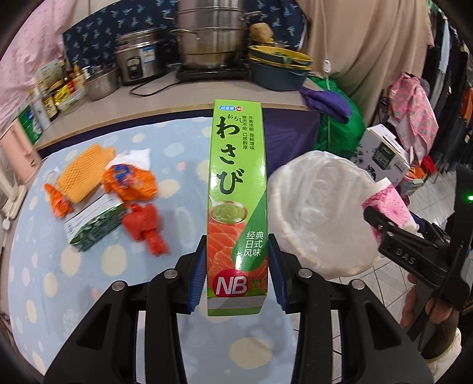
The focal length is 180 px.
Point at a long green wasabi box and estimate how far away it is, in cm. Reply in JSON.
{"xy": [238, 189], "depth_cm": 11.6}
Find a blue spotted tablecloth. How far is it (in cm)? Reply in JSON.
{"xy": [114, 261], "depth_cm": 22.3}
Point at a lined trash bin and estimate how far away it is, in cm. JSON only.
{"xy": [319, 213], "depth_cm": 46.1}
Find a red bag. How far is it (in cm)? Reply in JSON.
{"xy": [146, 229], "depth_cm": 23.7}
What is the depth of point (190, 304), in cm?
6.5
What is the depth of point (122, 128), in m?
0.455
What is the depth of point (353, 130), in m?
0.664
